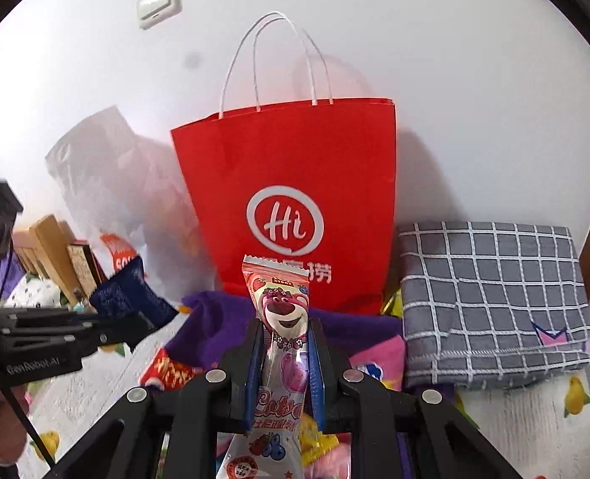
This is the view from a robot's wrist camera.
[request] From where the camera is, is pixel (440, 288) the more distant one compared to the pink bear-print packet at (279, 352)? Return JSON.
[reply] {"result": true}
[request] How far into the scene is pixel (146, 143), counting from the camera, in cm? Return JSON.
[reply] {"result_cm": 40.5}
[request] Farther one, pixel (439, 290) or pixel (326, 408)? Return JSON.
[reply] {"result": "pixel (439, 290)"}
